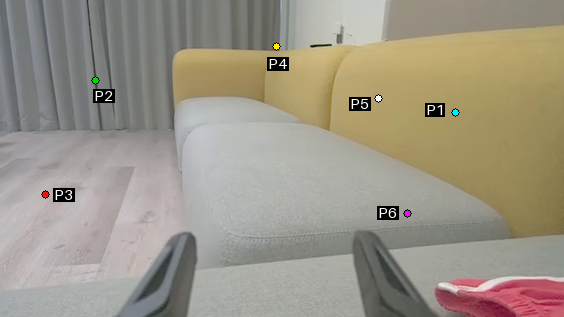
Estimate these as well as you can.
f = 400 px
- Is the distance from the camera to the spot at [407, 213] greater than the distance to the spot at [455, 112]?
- no
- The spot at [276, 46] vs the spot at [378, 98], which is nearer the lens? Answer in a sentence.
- Between the spot at [276, 46] and the spot at [378, 98], the one closer to the camera is the spot at [378, 98].
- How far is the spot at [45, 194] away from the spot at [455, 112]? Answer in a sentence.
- As the crow flies, the spot at [45, 194] to the spot at [455, 112] is 5.5 ft.
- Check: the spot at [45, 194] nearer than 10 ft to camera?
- yes
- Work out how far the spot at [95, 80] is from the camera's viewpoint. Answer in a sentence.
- The camera sees the spot at [95, 80] at a depth of 11.2 ft.
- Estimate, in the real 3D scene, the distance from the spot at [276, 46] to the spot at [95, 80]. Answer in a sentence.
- The spot at [276, 46] and the spot at [95, 80] sit about 5.2 ft from each other.
